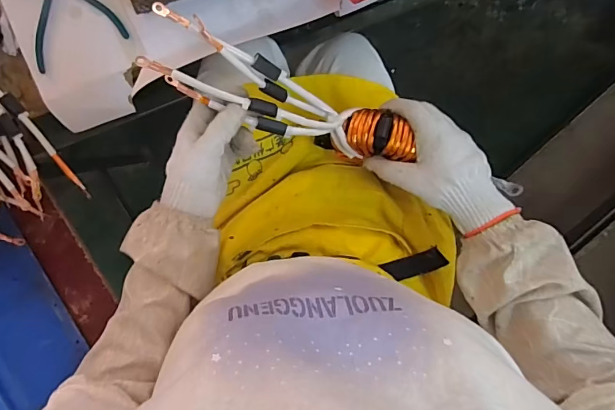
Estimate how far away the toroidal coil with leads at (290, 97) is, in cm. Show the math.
Edge pixels: (151, 11), (416, 141)
Real size: about 31.2 cm
Size in the image = sqrt((416 - 151)^2 + (141 - 11)^2) = 295 px
Focal length: about 420 px
Depth = focal length * real size / size in the image = 420 * 31.2 / 295 = 44.4 cm
